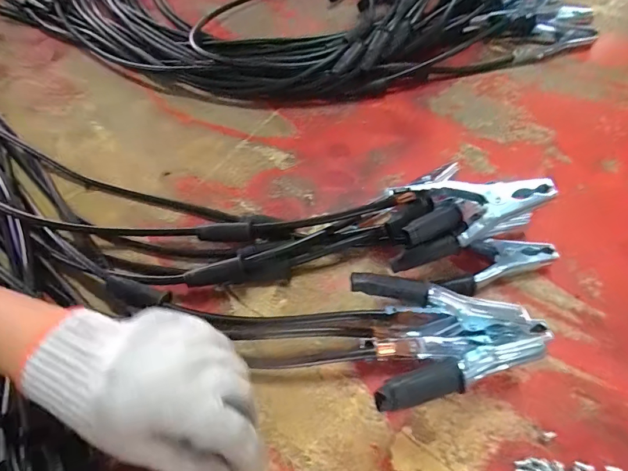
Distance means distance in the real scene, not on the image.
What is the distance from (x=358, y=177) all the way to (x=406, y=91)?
17.8cm

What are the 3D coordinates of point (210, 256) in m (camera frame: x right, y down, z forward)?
(-0.112, 0.022, 0.400)

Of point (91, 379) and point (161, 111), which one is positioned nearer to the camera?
point (91, 379)

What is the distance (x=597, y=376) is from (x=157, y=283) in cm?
40.3

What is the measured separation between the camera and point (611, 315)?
13.40 inches

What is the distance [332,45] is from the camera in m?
0.542

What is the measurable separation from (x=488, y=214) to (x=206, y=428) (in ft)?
0.869

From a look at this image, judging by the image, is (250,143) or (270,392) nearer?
(270,392)

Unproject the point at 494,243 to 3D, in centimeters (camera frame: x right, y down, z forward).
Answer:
(17.9, 0.8, 36.7)

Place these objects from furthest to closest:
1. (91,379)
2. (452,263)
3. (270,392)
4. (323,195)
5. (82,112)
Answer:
(82,112)
(323,195)
(452,263)
(270,392)
(91,379)

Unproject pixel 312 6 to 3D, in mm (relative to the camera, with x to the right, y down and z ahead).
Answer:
(-3, -430, 694)

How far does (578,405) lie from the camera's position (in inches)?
11.82

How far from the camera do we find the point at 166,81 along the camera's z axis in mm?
573

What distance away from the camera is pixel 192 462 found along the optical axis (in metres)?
0.224

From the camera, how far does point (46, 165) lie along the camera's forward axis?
0.482m

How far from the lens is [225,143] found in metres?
0.500

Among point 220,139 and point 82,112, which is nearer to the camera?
point 220,139

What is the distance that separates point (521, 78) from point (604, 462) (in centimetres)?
48.2

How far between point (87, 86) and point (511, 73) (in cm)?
66.2

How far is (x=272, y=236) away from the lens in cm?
38.9

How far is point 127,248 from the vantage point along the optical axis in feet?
1.343

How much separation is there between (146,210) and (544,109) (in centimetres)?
53.1

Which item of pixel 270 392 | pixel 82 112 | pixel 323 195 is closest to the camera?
pixel 270 392
